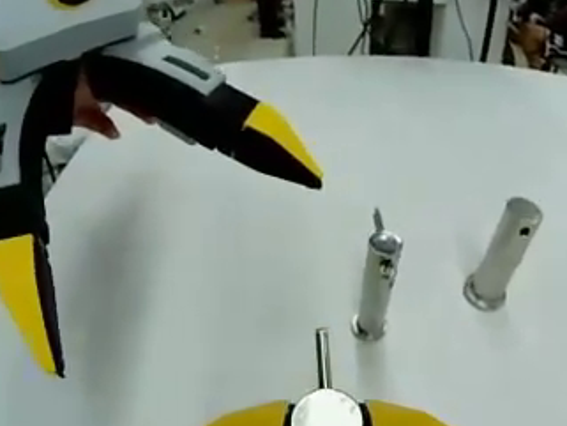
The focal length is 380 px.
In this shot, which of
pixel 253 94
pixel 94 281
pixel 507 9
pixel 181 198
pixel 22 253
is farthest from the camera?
pixel 507 9

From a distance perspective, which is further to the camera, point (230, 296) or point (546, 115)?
point (546, 115)

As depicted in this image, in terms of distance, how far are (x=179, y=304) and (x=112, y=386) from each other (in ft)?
0.199

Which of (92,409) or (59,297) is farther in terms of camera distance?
(59,297)

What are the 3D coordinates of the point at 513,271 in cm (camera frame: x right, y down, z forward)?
(11.7, 2.8, 16.3)

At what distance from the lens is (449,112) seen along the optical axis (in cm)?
35.4

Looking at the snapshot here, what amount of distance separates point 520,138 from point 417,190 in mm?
158

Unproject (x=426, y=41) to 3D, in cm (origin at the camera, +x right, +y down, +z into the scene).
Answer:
(30.1, -37.6, 70.5)

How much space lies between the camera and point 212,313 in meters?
0.195

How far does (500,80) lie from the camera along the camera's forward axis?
1.418 feet

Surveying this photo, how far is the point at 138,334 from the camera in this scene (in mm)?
187

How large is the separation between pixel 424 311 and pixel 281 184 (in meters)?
0.141

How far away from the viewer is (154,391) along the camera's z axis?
0.162 m

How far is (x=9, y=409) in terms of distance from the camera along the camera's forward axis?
0.148 metres

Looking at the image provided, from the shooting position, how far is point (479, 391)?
0.480 feet

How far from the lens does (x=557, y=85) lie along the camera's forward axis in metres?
0.438

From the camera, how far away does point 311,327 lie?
185mm

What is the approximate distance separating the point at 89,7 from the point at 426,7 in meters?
0.733

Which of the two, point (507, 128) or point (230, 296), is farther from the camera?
point (507, 128)

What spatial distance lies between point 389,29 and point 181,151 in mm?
1824

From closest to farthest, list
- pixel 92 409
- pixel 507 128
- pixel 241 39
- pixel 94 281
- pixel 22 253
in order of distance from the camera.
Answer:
pixel 22 253, pixel 92 409, pixel 94 281, pixel 507 128, pixel 241 39

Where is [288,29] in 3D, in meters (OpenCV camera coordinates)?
(0.027, -1.727, 3.206)

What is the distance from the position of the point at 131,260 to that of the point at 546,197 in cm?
31.5
